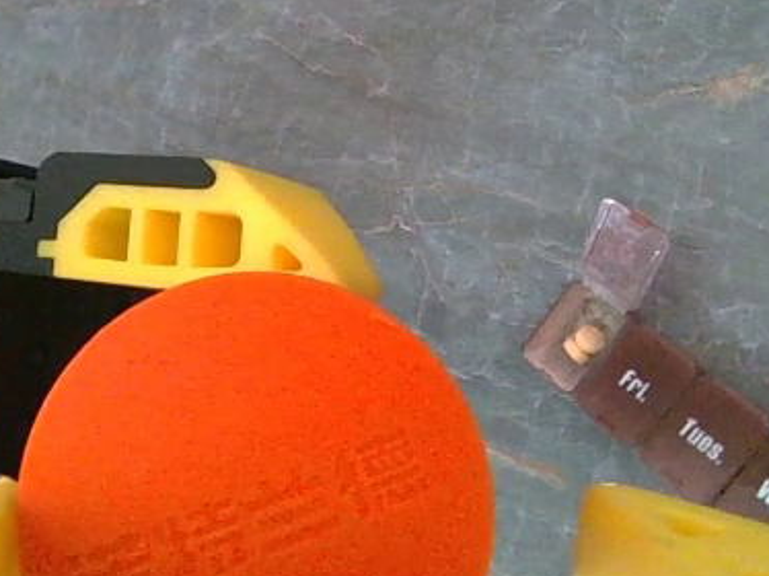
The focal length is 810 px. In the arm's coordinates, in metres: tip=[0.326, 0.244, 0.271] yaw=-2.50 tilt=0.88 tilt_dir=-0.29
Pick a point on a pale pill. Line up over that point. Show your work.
Pale pill: at (584, 342)
Spot straight below the gripper: (309, 522)
Gap right in the picture ≈ -0.041 m (measured parallel to the ground, though from here the point appears right of the landing spot)
Gap up in the picture ≈ 0.034 m
Picture right, in the arm's axes = (cos(yaw), sin(yaw)) = (cos(-2.50), sin(-2.50)) = (-0.801, -0.598)
Picture up, in the arm's axes = (-sin(yaw), cos(yaw)) = (0.598, -0.801)
Move = gap right × picture right + gap up × picture up = -0.041 × (-0.801, -0.598) + 0.034 × (0.598, -0.801) = (0.053, -0.003) m
Target = tip + move = (0.326, 0.244) + (0.053, -0.003) = (0.379, 0.241) m
Distance to move = √(0.053² + (-0.003)²) = 0.053 m
Lined up already (within 0.02 m)? 0.053 ≥ 0.02, so no
